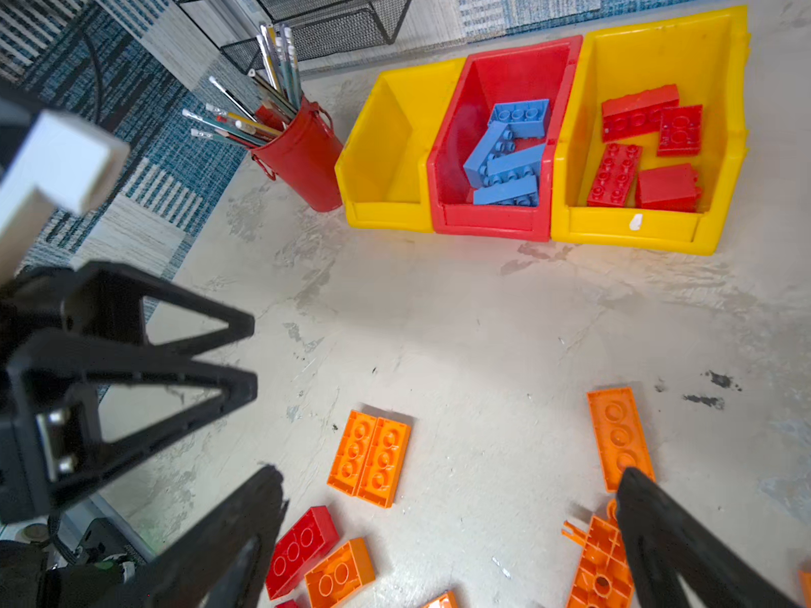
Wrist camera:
Would it be wrong to say the plain yellow bin at (690, 51) is in the left half of the picture?
Yes.
Which half, bottom or top, does the plain yellow bin at (690, 51) occupy after the frame is given a three-quarter turn anticlockwise?
Bottom.
